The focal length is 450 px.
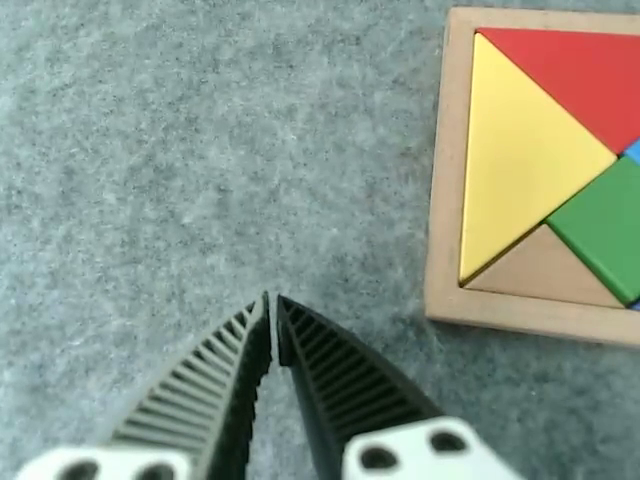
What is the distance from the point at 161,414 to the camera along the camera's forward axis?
0.09 meters

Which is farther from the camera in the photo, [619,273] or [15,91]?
[15,91]

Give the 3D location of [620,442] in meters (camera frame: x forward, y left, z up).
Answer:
(0.138, -0.093, -0.062)

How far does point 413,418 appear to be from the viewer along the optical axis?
0.08 m

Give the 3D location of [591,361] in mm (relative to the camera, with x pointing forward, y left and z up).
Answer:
(145, -87, -38)

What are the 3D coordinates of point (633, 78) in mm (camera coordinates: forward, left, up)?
(161, -113, 58)

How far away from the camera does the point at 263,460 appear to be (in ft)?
0.48

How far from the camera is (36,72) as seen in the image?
0.20 meters

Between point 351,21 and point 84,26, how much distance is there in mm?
118

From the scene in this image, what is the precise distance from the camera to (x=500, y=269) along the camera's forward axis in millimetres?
146

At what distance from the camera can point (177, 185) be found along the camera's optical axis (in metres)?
0.17

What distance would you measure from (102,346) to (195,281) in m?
0.04

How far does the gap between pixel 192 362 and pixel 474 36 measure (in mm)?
152

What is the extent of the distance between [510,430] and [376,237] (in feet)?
0.24

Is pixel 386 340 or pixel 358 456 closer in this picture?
pixel 358 456

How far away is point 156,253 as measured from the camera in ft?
0.55

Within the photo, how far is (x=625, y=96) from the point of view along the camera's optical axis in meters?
0.16

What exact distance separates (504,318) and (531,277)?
0.02 metres

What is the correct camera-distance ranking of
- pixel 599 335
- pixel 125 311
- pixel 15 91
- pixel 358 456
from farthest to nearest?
pixel 15 91 > pixel 125 311 > pixel 599 335 > pixel 358 456

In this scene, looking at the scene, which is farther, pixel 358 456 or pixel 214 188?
pixel 214 188

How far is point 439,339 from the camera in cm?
15.0

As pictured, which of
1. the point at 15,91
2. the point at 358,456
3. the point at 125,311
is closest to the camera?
the point at 358,456

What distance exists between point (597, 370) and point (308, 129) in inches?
5.08
